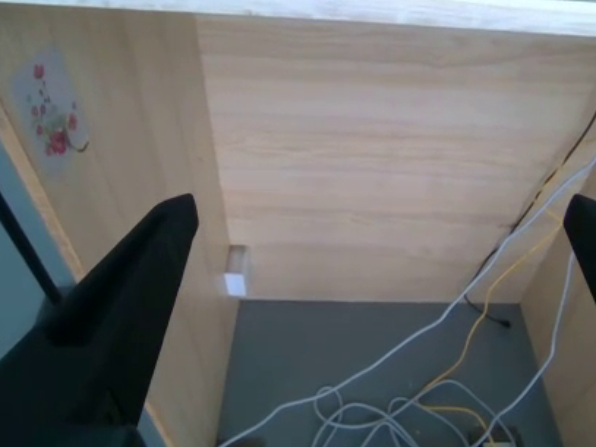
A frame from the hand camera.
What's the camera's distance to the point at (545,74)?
842 mm or so.
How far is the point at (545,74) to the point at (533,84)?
It's about 26 mm.
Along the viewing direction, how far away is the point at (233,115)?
Maybe 928 mm.
